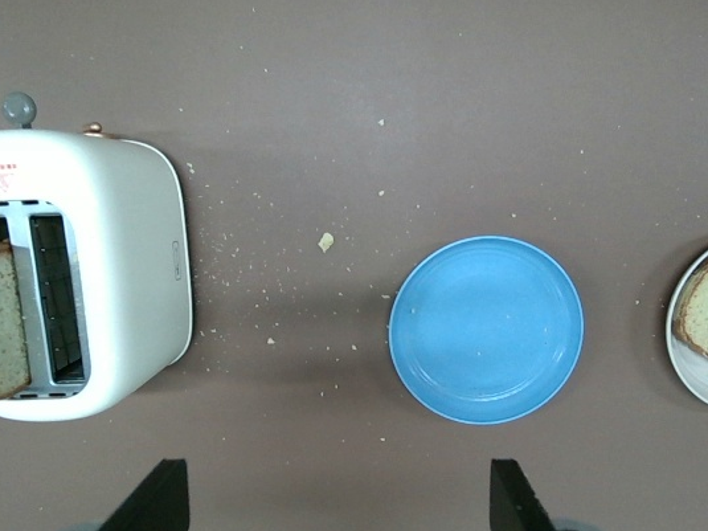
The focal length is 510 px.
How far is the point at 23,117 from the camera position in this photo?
0.39 meters

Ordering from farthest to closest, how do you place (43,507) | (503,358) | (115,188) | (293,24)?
1. (43,507)
2. (503,358)
3. (293,24)
4. (115,188)

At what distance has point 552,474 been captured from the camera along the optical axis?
561mm

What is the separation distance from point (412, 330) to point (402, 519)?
22.7cm

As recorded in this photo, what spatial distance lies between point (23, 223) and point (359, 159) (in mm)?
293

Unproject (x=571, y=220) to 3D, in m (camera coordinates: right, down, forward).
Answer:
(0.224, -0.046, 0.520)

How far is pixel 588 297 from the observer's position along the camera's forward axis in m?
0.53

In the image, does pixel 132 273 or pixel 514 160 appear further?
pixel 514 160

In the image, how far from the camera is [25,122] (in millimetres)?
389

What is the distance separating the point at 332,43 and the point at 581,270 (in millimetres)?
342

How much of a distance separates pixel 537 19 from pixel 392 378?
0.39 meters

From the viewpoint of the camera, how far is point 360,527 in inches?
22.80

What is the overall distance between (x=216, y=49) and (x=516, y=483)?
49.8 centimetres

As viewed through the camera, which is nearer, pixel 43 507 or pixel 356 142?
pixel 356 142

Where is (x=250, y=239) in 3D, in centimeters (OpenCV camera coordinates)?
(-10.6, -2.7, 53.5)

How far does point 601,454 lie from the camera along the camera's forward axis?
0.56 meters

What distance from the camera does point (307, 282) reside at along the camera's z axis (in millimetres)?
539

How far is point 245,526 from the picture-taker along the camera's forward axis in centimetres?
58.4

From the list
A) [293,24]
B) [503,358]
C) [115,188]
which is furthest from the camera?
[503,358]

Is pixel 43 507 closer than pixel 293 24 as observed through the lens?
No

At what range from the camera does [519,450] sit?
0.56m

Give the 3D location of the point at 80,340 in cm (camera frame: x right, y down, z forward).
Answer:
(-22.7, 6.3, 43.0)

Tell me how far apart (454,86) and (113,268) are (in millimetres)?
351
